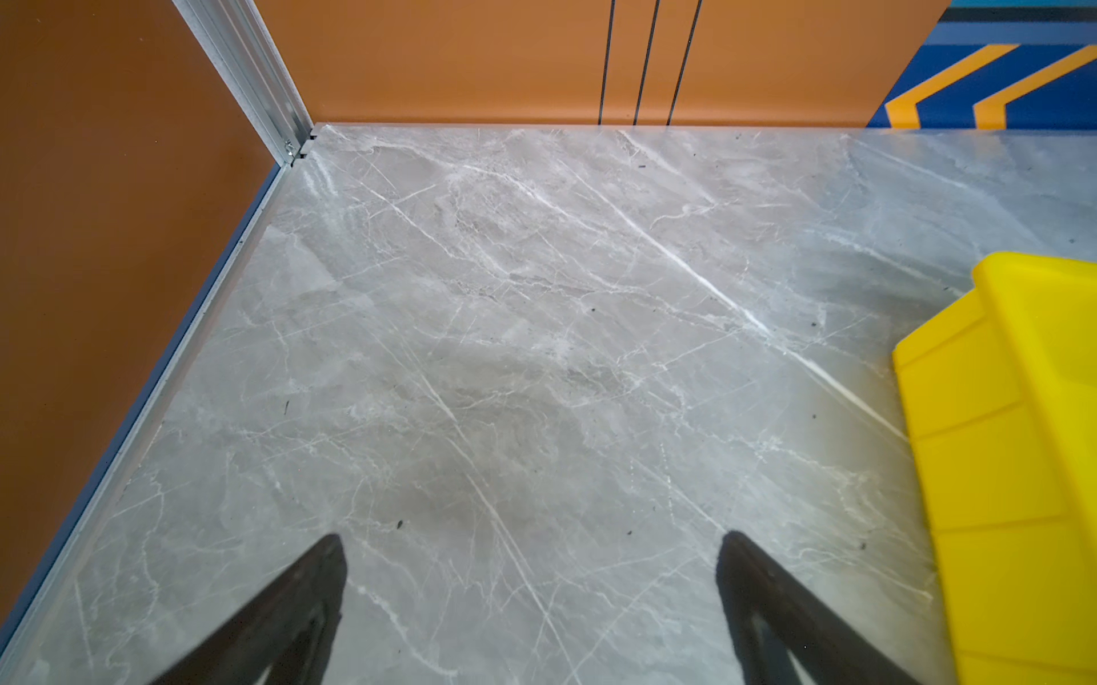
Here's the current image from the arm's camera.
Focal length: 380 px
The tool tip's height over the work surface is 11.8 cm.
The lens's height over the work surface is 22.5 cm.
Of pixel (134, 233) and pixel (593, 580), pixel (134, 233) is higher.
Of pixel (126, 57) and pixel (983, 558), pixel (983, 558) is lower.
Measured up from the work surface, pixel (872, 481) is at 0.0 cm.
